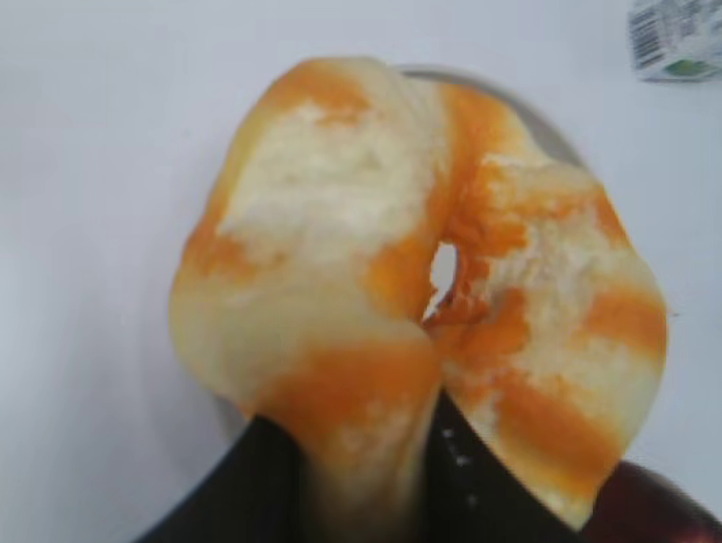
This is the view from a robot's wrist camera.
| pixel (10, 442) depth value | 8.5 in |
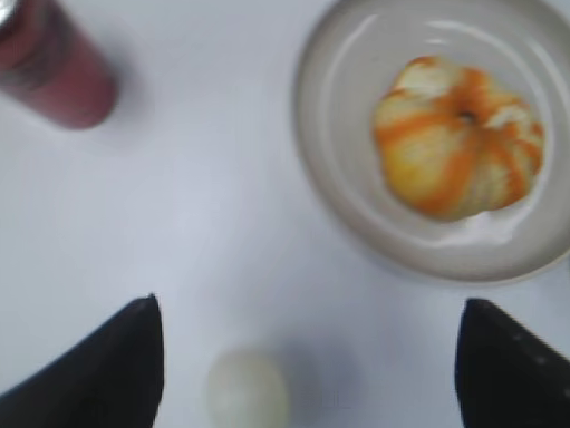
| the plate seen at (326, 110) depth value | 13.6 in |
